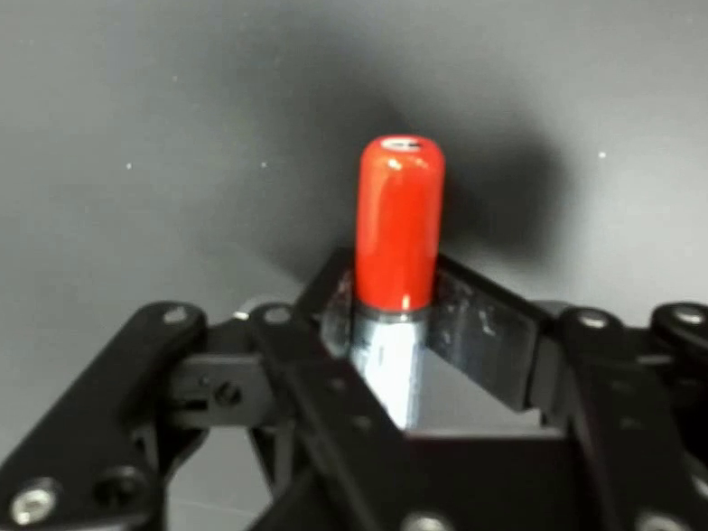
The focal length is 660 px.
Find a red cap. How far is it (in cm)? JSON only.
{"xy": [404, 163], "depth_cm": 13.9}
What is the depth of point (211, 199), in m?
0.177
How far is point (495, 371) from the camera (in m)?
0.108
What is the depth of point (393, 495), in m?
0.074
